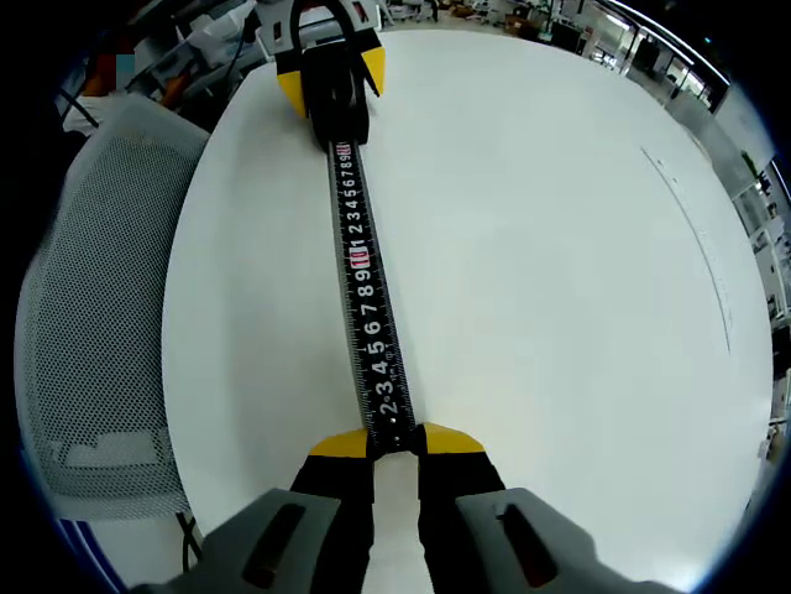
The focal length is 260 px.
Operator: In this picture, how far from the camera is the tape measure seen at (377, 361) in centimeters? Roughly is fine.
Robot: 12 cm, roughly.
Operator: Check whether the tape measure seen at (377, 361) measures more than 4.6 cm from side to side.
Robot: No
